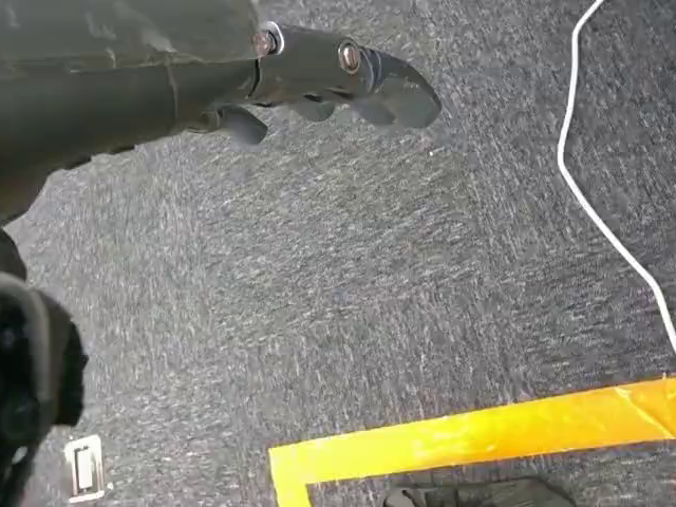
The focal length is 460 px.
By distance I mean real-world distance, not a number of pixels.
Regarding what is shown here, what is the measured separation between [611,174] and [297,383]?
1.836 ft

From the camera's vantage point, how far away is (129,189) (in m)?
1.119

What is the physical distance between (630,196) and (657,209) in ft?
0.107

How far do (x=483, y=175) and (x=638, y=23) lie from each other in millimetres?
265

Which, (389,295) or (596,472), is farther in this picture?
(389,295)

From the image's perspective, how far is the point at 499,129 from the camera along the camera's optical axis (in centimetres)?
65.8

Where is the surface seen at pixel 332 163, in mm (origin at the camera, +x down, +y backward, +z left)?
(-159, -805, 10)

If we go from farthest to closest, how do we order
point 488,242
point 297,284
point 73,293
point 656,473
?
point 73,293, point 297,284, point 488,242, point 656,473

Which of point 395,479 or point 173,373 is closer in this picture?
point 395,479

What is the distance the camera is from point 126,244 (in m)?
1.094

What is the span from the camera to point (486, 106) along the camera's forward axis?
2.213 ft

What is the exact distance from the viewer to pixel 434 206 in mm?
690

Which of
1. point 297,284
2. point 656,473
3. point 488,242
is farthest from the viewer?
point 297,284

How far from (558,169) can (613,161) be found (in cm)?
6.3

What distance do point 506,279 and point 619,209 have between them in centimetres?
15.9

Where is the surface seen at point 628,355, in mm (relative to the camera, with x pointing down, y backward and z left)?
(119, -527, -340)

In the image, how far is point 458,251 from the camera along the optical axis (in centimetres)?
65.9

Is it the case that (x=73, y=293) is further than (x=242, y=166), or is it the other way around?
(x=73, y=293)

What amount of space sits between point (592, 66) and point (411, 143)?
0.863 ft

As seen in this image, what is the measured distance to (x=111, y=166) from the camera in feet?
3.858

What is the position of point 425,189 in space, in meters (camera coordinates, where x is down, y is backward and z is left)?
(-0.098, -0.703, -0.134)

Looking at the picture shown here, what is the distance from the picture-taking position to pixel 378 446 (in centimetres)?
67.5

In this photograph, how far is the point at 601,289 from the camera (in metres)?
0.554
